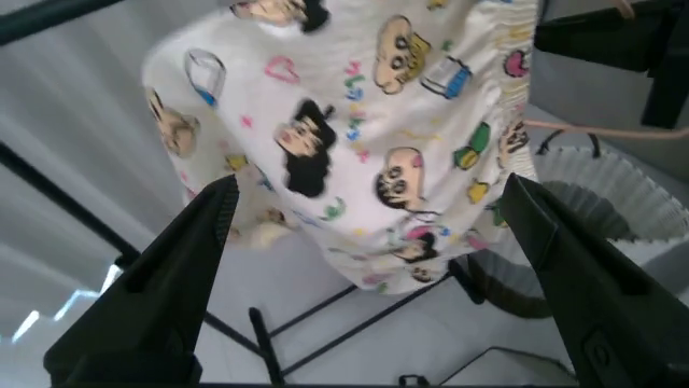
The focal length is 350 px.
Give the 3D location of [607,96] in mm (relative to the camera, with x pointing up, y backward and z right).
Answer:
(400, -1408, 1072)

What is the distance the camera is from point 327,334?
46.68 inches

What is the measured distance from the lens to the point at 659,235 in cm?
81.8

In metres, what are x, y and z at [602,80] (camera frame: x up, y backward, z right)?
(0.462, -1.395, 1.040)

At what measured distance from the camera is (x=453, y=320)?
115.1 centimetres

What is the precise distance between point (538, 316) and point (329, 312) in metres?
0.67

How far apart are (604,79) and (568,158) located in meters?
0.69

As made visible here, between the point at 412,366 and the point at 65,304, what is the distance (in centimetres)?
137.4

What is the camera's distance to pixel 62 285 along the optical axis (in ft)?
4.37

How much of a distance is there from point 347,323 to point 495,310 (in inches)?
19.53

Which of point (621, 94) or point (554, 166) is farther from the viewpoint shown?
point (621, 94)

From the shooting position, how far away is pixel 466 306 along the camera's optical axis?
1.17 meters

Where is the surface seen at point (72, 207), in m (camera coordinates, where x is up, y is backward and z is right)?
(-0.019, -0.529, -0.417)

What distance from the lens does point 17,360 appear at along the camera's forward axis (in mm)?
1271

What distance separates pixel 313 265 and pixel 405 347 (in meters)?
0.44

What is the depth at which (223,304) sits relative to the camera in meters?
1.31

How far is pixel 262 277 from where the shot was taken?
4.393 ft

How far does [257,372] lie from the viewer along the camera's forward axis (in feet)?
3.75

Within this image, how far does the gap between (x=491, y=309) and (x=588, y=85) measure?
1.04 m
